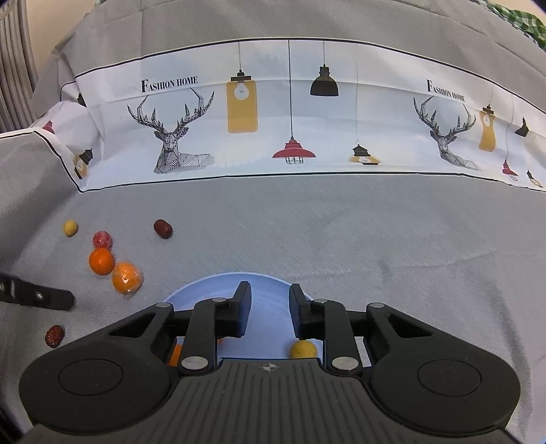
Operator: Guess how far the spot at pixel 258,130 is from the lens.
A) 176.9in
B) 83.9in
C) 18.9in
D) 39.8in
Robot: C
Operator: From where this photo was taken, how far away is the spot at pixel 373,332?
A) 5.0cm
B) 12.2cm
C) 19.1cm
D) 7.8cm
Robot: D
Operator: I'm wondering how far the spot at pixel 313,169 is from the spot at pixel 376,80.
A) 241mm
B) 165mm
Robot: A
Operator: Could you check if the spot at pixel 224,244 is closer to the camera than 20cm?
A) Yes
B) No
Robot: B
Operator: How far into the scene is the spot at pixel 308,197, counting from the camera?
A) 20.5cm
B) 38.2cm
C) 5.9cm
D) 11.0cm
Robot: B
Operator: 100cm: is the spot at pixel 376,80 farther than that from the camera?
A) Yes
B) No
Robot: B
